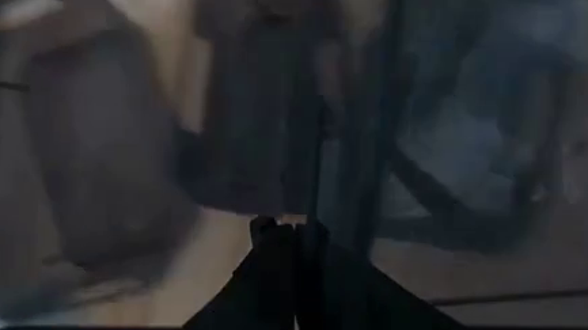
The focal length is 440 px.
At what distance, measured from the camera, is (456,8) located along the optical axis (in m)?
0.296

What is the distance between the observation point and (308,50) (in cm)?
29.9

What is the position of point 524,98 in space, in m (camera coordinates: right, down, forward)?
(0.147, -0.043, 0.293)

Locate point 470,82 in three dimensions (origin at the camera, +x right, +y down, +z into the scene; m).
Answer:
(0.114, -0.054, 0.296)

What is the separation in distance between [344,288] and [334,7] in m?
0.266

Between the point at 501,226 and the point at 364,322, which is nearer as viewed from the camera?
the point at 364,322

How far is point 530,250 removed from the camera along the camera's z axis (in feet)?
0.966

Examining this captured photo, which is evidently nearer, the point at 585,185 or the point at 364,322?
the point at 364,322

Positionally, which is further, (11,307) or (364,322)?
(11,307)

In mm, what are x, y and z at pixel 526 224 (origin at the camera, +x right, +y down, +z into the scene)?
(150, 39, 294)

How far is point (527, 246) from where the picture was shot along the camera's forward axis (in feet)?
0.966

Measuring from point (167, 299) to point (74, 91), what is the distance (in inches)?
6.86

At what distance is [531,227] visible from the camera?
0.294 meters

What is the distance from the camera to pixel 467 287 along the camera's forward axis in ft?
0.967

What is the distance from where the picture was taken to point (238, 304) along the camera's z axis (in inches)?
2.52

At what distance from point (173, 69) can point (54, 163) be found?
116mm

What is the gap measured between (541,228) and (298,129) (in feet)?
0.557

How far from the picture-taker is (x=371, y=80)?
30.3 centimetres

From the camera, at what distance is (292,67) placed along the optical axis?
0.299m

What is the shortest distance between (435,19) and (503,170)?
0.354ft

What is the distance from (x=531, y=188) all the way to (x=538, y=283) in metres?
0.062
